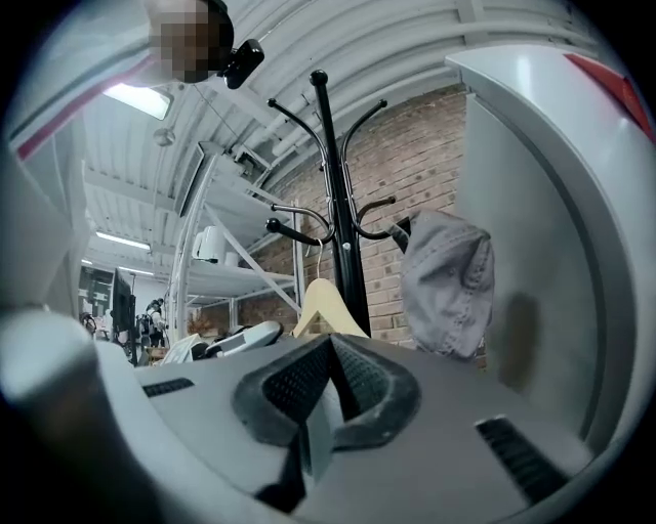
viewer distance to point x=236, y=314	143 cm.
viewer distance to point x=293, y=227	104 cm.
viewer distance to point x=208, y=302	171 cm.
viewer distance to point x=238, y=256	113 cm.
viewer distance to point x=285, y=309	109 cm.
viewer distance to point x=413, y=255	17 cm.
